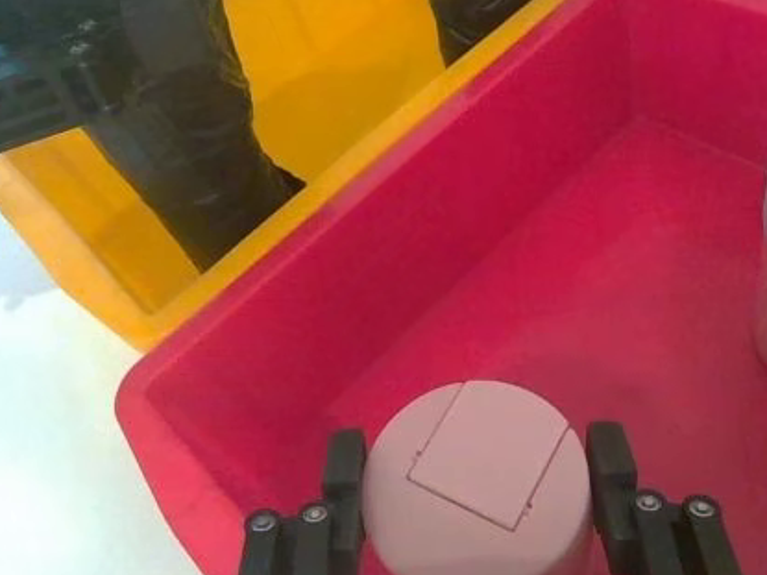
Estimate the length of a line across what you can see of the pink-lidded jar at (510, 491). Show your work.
Actual span ≈ 4.8 cm
Opposite edges: (365, 491), (590, 491)
Apparent span = 590 - 365 = 225 px
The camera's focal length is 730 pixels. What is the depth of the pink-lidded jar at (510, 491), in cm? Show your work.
Depth = focal length * actual span / apparent span = 730 * 4.8 / 225 = 15.6 cm
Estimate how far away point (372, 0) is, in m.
0.400
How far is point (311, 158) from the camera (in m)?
0.366
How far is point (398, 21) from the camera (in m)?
0.401
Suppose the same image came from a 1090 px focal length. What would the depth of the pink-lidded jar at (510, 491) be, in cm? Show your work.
Depth = focal length * actual span / apparent span = 1090 * 4.8 / 225 = 23.3 cm
